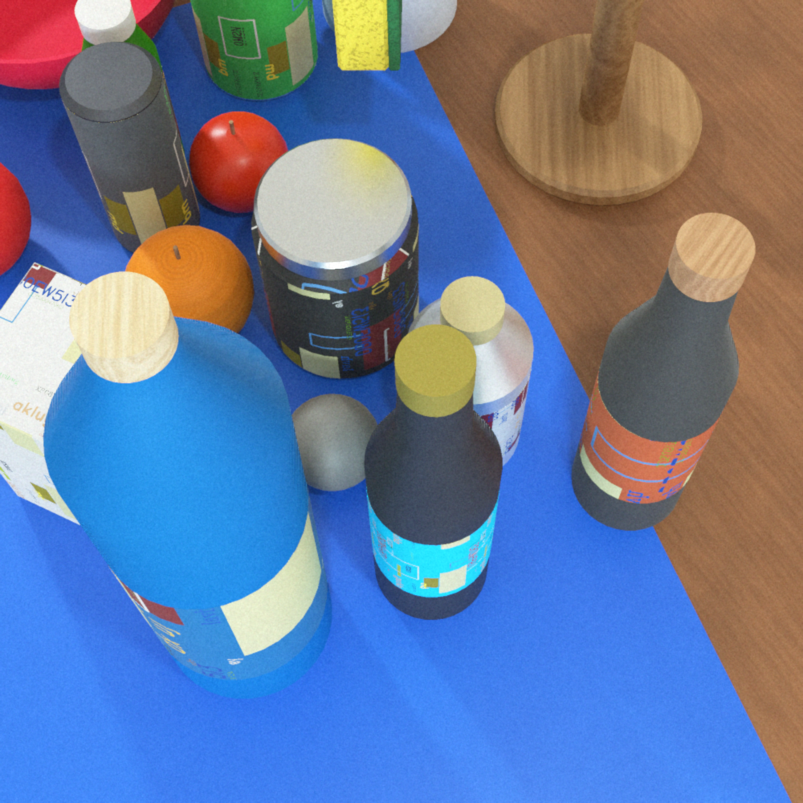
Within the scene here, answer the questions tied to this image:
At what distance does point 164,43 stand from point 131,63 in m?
0.191

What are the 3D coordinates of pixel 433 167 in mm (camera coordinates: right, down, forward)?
(20, -146, 777)

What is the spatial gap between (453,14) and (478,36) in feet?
0.076

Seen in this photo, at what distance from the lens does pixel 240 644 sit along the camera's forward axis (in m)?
0.544

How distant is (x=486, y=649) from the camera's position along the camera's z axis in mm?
641

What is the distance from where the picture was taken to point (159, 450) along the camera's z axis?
40.1 centimetres

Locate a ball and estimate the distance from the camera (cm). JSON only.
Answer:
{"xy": [333, 440], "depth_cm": 64.0}

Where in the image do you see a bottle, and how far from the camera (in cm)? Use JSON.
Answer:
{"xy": [191, 487], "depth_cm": 41.2}

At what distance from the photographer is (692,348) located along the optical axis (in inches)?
20.27

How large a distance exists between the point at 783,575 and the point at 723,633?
0.047 metres

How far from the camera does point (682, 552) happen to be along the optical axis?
663 millimetres

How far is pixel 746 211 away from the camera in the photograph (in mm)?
760

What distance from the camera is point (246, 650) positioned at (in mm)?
555

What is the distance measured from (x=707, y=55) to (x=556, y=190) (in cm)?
15.5

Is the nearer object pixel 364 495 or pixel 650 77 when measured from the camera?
pixel 364 495

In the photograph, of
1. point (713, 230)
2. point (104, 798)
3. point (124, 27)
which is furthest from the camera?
point (124, 27)

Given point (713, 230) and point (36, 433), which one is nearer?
point (713, 230)

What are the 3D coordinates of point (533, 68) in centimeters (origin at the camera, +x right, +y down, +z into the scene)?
(8.4, -21.2, 79.4)

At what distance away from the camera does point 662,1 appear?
836 millimetres
